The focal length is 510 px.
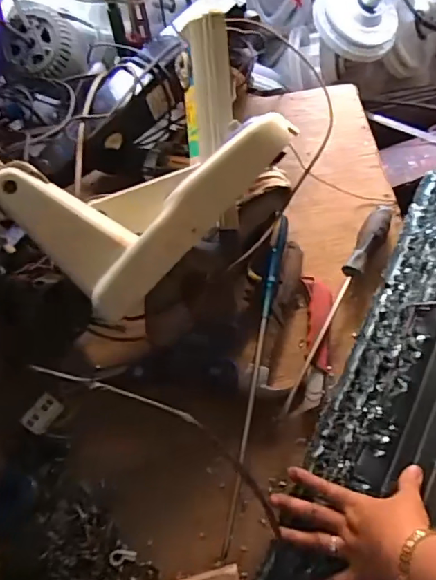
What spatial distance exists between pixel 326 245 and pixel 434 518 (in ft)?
1.107

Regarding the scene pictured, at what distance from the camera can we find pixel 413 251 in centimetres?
64.4

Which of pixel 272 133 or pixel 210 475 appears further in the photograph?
pixel 210 475

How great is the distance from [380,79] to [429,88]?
10.6 cm

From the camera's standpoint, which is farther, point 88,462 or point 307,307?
point 307,307

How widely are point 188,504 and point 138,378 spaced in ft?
0.482

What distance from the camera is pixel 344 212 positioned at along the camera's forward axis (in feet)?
2.265

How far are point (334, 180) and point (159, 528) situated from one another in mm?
489

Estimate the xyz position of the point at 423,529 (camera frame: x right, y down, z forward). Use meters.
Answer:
(0.165, 0.191, 0.414)

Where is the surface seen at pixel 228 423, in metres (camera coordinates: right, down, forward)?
(0.012, 0.150, 0.587)

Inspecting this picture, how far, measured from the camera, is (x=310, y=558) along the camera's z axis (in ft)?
1.722

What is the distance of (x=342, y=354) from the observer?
61.4cm

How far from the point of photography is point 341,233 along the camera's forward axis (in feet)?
2.232

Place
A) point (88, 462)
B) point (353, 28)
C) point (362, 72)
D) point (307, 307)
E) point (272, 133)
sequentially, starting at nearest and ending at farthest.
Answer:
1. point (272, 133)
2. point (88, 462)
3. point (307, 307)
4. point (353, 28)
5. point (362, 72)

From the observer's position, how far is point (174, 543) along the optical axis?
0.551 meters

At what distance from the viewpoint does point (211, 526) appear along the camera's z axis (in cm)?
55.5

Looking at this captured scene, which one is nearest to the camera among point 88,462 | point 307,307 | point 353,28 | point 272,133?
point 272,133

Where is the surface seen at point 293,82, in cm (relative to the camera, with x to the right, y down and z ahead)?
(12.2, -33.5, 80.9)

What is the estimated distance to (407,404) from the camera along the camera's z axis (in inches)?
22.63

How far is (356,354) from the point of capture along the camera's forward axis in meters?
0.600

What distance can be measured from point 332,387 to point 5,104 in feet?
2.178

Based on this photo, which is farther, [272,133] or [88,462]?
[88,462]

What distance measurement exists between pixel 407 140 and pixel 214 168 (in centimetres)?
57.4
